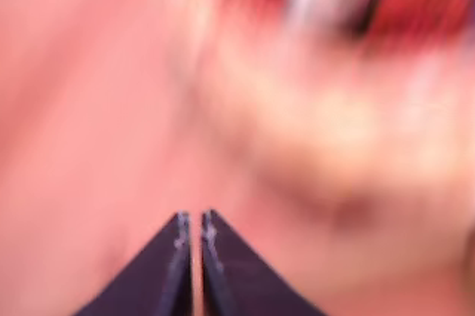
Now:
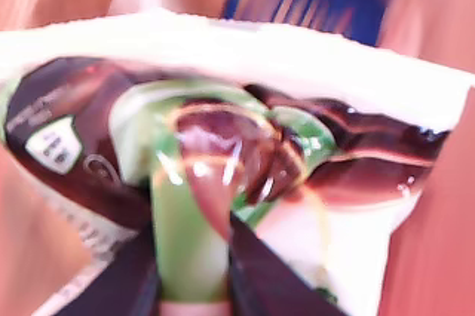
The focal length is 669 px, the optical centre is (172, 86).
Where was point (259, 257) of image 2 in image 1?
on the gripper
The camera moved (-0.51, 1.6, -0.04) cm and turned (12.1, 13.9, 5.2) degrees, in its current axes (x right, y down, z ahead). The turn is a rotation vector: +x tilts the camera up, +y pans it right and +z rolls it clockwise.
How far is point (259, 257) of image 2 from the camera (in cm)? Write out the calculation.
Same point in image 1: it moves with the camera, so can't triangulate
Depth by eye ≈ 10.9 cm
